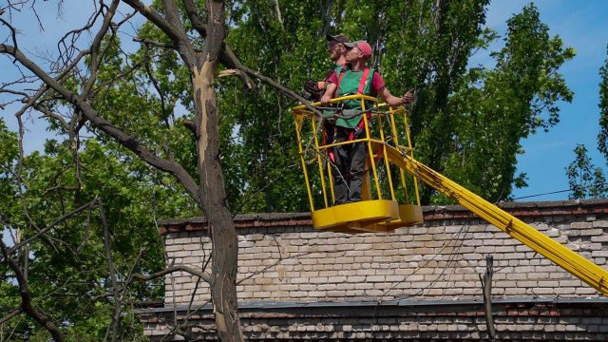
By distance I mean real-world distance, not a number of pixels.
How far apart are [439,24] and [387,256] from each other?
13865 millimetres

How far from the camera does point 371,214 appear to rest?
39.1 ft

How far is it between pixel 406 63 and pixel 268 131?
3.95 m

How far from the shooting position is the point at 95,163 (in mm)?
33312

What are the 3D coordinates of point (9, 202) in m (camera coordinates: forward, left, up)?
(32.78, 7.81, -0.84)

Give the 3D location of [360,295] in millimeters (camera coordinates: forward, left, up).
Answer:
(18000, -822, -1816)

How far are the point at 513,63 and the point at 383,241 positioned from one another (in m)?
17.8

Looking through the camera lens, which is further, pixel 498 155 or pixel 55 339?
pixel 498 155

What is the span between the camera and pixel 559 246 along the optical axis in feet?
43.8

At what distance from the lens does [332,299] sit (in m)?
18.1

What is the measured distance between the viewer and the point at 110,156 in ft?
113

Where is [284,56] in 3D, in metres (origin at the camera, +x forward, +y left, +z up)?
(30.33, 0.48, 2.80)

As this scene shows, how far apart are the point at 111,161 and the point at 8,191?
2.86 meters

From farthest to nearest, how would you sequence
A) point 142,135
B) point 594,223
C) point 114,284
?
1. point 142,135
2. point 594,223
3. point 114,284

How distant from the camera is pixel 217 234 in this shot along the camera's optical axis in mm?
10273

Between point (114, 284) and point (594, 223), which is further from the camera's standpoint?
point (594, 223)

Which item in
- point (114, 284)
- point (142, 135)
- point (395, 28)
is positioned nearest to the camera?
point (114, 284)

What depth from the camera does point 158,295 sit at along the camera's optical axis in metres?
31.8

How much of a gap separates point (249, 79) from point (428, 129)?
1966cm

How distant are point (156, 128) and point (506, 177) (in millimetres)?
11143

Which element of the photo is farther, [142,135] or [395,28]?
[142,135]

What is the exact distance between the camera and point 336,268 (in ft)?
59.6

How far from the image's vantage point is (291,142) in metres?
30.2
